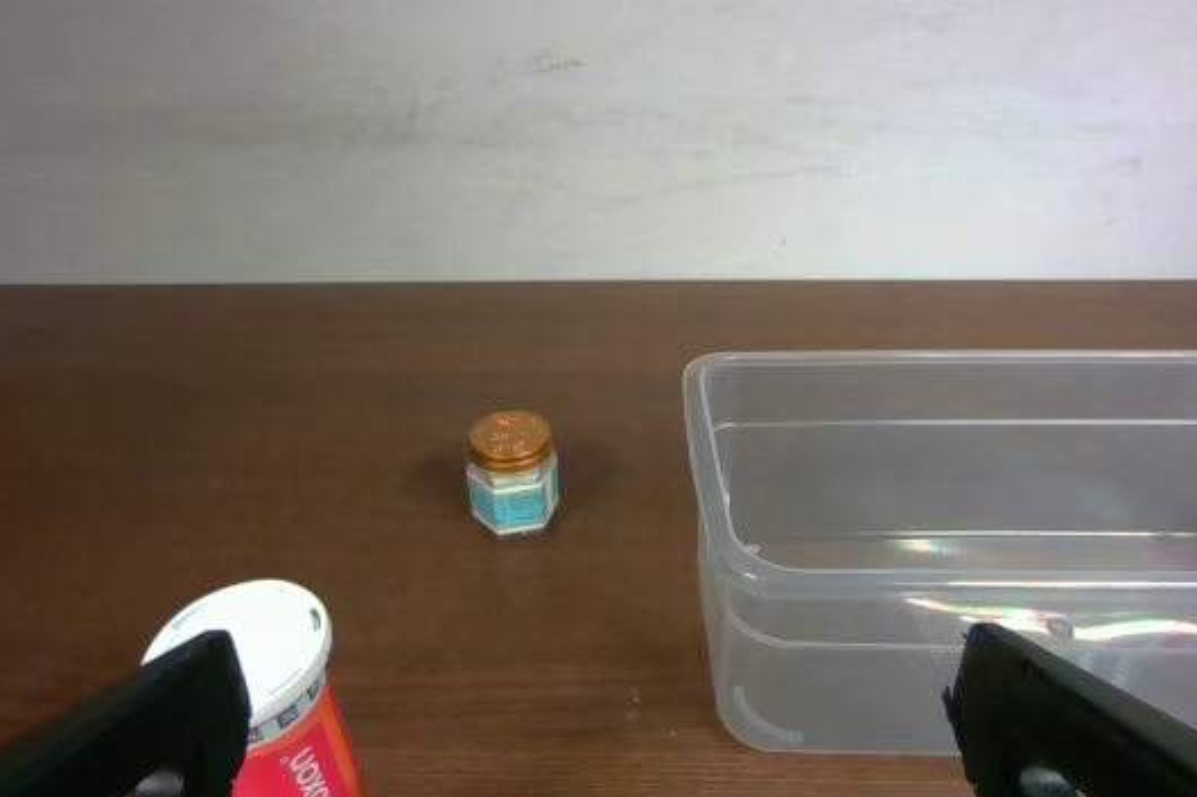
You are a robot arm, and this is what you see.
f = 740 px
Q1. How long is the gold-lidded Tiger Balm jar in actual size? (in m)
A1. 0.059 m.

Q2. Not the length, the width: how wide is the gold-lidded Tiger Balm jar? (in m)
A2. About 0.041 m.

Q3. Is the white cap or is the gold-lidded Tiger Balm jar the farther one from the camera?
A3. The more distant is the gold-lidded Tiger Balm jar.

